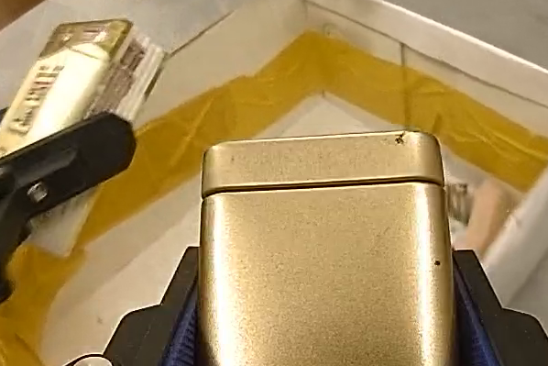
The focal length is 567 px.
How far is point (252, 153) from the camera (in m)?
0.108
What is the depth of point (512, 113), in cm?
31.0
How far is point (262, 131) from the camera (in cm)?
42.6
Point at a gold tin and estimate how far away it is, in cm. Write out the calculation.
Pixel: (328, 287)
Edge pixels: (197, 283), (452, 270)
Size in the image = sqrt((452 - 197)^2 + (283 - 270)^2) = 255 px
Actual size ≈ 4.6 cm
Depth = focal length * actual size / size in the image = 567 * 4.6 / 255 = 10.2 cm
